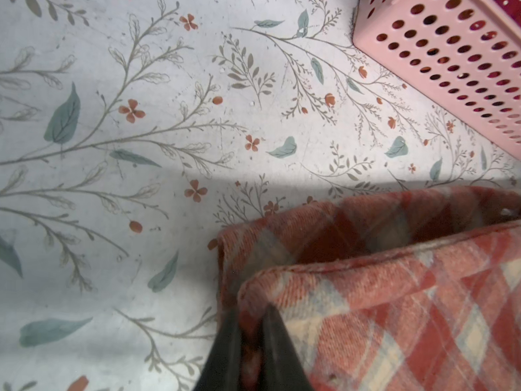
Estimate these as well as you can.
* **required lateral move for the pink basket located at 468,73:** right
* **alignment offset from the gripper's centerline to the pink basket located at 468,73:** right 20.7 centimetres and up 8.7 centimetres
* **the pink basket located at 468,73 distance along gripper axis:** 17.2 centimetres
